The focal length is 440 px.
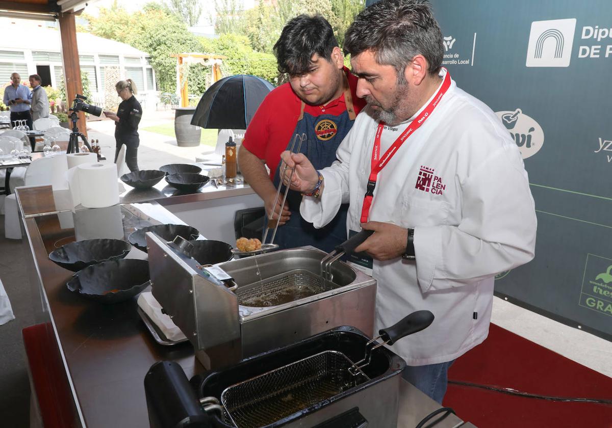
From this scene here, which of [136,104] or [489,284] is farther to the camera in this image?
[136,104]

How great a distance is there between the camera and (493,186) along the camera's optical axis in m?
1.11

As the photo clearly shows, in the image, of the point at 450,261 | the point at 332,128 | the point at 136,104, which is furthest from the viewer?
the point at 136,104

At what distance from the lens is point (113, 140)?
12594 millimetres

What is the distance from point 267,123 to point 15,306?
260cm

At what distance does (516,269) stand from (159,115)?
17854mm

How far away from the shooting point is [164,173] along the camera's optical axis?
2951mm

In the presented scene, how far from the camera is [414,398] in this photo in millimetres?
970

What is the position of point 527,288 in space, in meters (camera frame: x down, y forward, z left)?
(0.48, 2.86, -1.43)

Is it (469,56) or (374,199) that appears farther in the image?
(469,56)

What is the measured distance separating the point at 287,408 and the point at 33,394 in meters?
1.53

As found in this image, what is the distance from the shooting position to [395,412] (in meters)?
0.82

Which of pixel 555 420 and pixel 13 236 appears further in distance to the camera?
pixel 13 236

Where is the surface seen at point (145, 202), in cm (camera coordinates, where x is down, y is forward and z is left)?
(-7, 254, 92)

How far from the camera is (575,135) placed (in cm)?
248

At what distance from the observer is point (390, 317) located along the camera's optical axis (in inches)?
55.0

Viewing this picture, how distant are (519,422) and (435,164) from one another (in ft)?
5.20

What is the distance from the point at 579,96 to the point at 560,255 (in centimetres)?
92

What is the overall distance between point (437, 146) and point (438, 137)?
0.09ft

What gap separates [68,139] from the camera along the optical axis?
600 centimetres

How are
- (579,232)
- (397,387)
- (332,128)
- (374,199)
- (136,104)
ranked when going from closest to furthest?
(397,387), (374,199), (332,128), (579,232), (136,104)

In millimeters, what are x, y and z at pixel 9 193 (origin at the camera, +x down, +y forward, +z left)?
(-240, 5297, 3533)

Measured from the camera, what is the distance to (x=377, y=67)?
1.18 m
